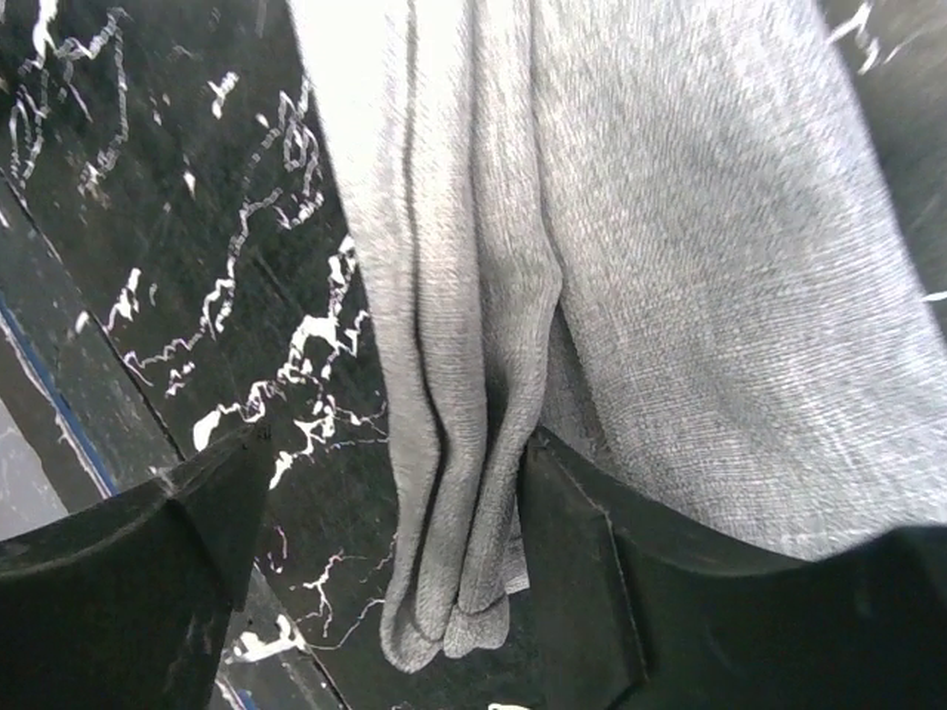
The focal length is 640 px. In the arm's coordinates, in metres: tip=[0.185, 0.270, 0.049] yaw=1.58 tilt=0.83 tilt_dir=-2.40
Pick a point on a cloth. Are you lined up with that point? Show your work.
Cloth: pixel (639, 280)
Spot straight below the gripper: (400, 430)
Error right in the picture ≈ 0.046 m
Error up in the picture ≈ 0.038 m
Picture right, in the arm's axes = (cos(yaw), sin(yaw)) = (cos(1.58), sin(1.58)) = (-0.009, 1.000)
Picture up, in the arm's axes = (-sin(yaw), cos(yaw)) = (-1.000, -0.009)
Move = error right × picture right + error up × picture up = 0.046 × (-0.009, 1.000) + 0.038 × (-1.000, -0.009) = (-0.038, 0.046) m
Goal = tip + move = (0.185, 0.270) + (-0.038, 0.046) = (0.147, 0.316) m
Distance to move = √((-0.038)² + 0.046²) = 0.060 m
Lined up (within 0.02 m)? 0.060 ≥ 0.02, so no
